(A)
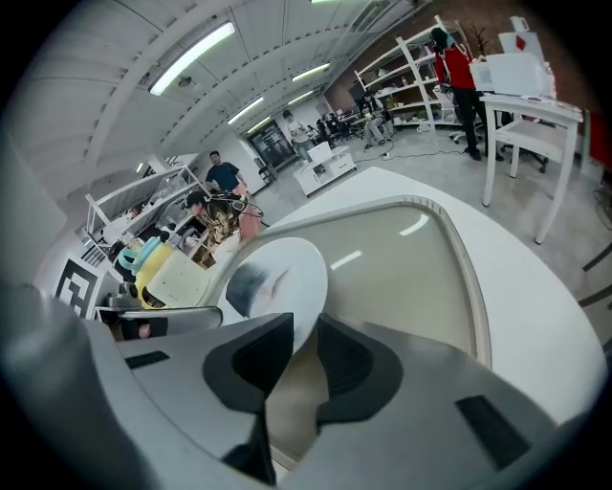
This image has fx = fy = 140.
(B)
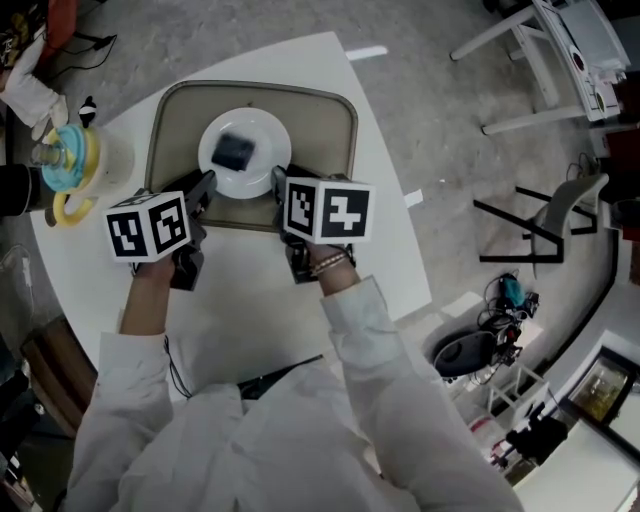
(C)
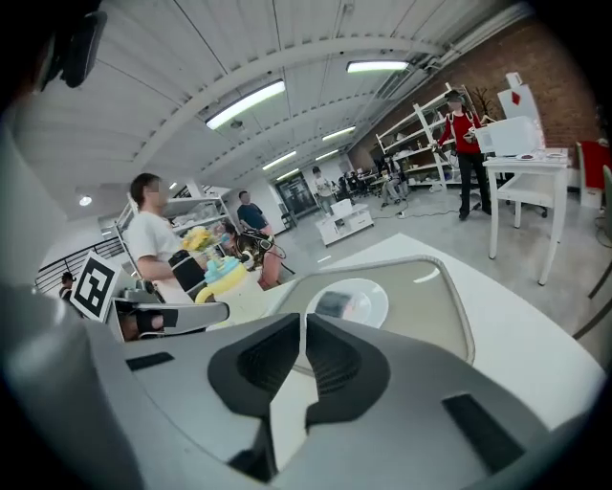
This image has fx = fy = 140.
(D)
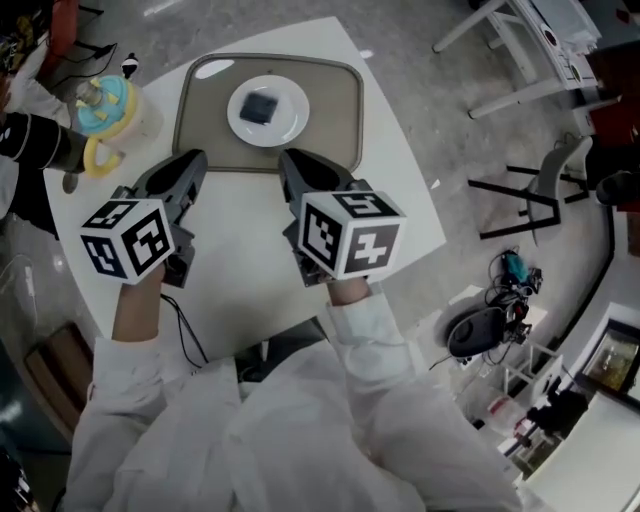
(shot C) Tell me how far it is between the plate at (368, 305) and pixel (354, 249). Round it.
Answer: 2.0 metres
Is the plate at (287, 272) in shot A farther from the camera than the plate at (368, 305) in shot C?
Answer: nope
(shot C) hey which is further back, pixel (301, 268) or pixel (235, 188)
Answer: pixel (235, 188)
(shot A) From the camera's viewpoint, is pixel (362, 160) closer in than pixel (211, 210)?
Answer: nope
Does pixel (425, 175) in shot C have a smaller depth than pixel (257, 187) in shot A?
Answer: yep
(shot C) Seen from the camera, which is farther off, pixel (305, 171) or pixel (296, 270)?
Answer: pixel (305, 171)
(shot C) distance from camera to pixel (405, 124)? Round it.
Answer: 2.7 metres
